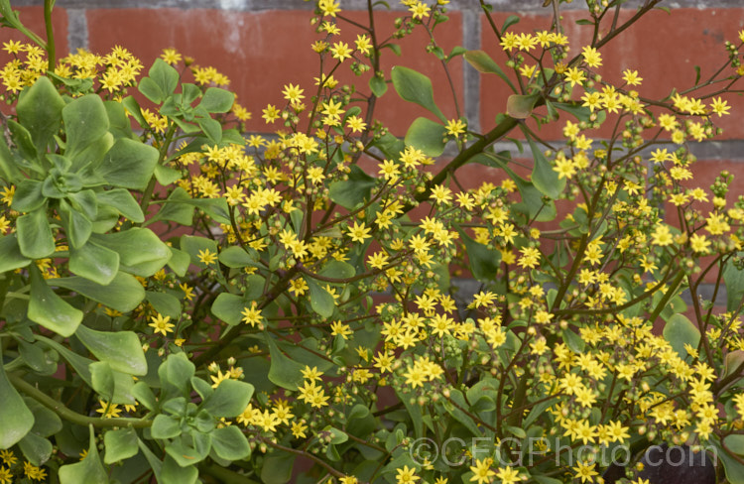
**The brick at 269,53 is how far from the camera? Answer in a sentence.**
In this image, the depth of the brick at 269,53 is roughly 30.1 inches.

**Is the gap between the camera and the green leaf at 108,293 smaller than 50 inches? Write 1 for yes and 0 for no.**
1

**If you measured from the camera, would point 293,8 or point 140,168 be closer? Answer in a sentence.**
Comparing point 293,8 with point 140,168, the nearer to the camera is point 140,168.

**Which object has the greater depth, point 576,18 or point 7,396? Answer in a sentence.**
Of the pair point 576,18 and point 7,396, the one farther out is point 576,18.

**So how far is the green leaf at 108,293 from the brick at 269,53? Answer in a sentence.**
The direct distance between the green leaf at 108,293 and the brick at 269,53 works out to 10.7 inches.

